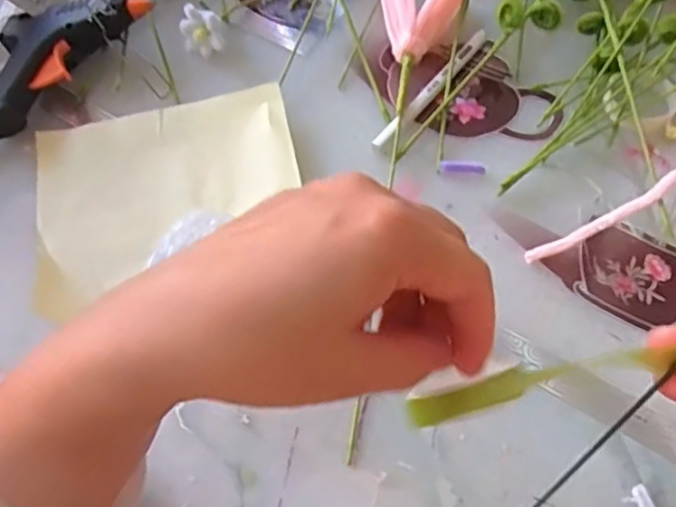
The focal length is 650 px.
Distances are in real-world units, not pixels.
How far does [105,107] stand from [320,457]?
28.7 centimetres

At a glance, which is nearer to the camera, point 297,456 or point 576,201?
point 297,456

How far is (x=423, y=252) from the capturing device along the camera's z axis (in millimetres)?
200

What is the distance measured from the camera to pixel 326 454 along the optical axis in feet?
1.11

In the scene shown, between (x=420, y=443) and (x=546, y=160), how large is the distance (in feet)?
0.68

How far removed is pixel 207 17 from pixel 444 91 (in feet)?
0.59

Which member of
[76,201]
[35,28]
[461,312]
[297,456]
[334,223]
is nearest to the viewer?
[334,223]

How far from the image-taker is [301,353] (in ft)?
0.61

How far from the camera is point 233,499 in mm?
327

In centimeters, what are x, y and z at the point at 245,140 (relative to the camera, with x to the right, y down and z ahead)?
(-6.1, -7.4, 43.2)

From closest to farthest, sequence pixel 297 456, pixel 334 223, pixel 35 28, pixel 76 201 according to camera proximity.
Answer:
pixel 334 223
pixel 297 456
pixel 76 201
pixel 35 28

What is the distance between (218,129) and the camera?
1.442 feet

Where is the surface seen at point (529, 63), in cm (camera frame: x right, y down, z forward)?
(14.8, -14.6, 50.2)

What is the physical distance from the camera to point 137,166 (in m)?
0.43

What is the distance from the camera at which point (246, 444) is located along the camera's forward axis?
343mm

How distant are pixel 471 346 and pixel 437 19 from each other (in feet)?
1.02

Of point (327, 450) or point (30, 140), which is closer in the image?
point (327, 450)

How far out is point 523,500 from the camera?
0.33 m

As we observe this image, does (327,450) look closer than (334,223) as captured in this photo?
No

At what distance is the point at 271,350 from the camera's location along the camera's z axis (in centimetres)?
18.4

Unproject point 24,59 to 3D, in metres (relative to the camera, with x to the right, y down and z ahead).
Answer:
(-0.214, -0.133, 0.451)

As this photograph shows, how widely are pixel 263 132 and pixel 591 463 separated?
279 millimetres

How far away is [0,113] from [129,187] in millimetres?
106
